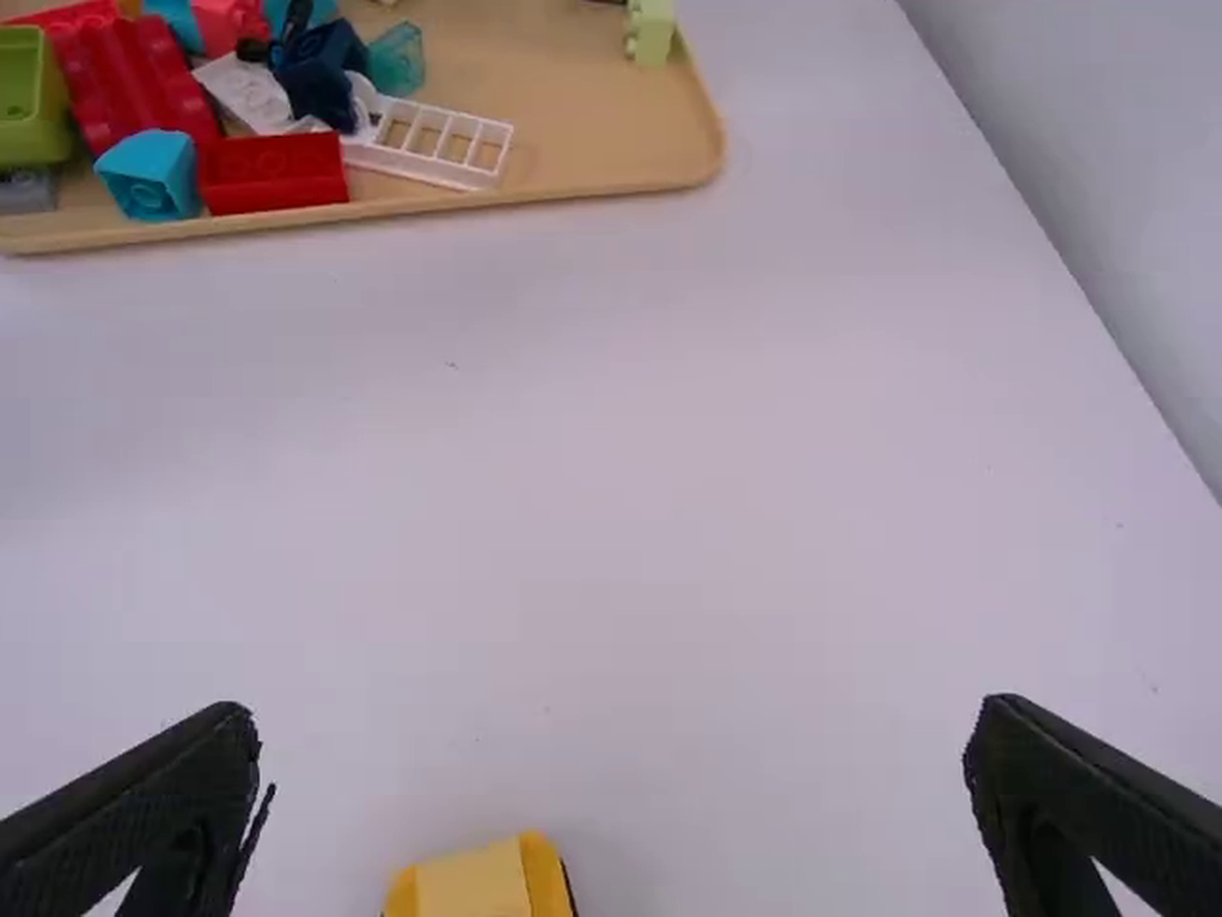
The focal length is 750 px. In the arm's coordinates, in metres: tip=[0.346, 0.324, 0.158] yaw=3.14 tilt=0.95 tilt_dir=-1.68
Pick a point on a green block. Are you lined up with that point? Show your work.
Green block: at (35, 132)
Spot straight below the gripper: (547, 823)
Gap right in the image ≈ -0.233 m
Gap up in the image ≈ 0.270 m
Image right, in the arm's axes = (cos(yaw), sin(yaw)) = (cos(3.14), sin(3.14)) = (-1.000, 0.002)
Image up, in the arm's axes = (-sin(yaw), cos(yaw)) = (-0.002, -1.000)
Move = gap right × image right + gap up × image up = -0.233 × (-1.000, 0.002) + 0.270 × (-0.002, -1.000) = (0.232, -0.270) m
Target = tip + move = (0.346, 0.324) + (0.232, -0.270) = (0.578, 0.054) m
Distance to move = √(0.232² + (-0.270)²) = 0.356 m
Lined up (within 0.02 m)? 0.356 ≥ 0.02, so no
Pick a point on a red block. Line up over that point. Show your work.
Red block: at (291, 170)
Spot straight below the gripper: (547, 823)
Gap right in the image ≈ -0.130 m
Gap up in the image ≈ 0.274 m
Image right, in the arm's axes = (cos(yaw), sin(yaw)) = (cos(3.14), sin(3.14)) = (-1.000, 0.002)
Image up, in the arm's axes = (-sin(yaw), cos(yaw)) = (-0.002, -1.000)
Move = gap right × image right + gap up × image up = -0.130 × (-1.000, 0.002) + 0.274 × (-0.002, -1.000) = (0.129, -0.274) m
Target = tip + move = (0.346, 0.324) + (0.129, -0.274) = (0.475, 0.050) m
Distance to move = √(0.129² + (-0.274)²) = 0.303 m
Lined up before the move (within 0.02 m)? 0.303 ≥ 0.02, so no
